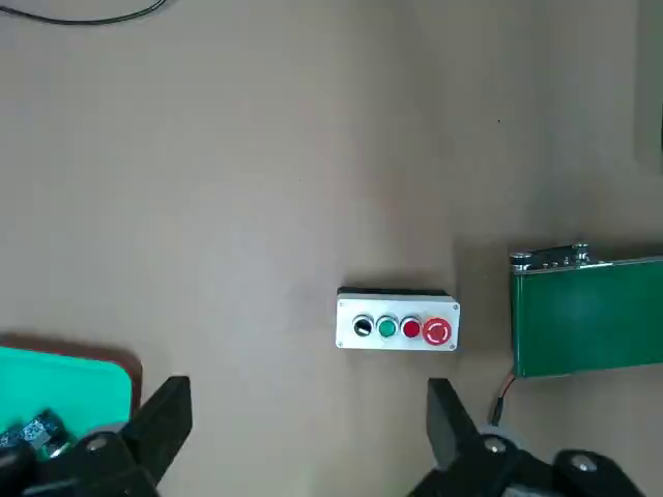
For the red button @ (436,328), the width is 3.6 cm.
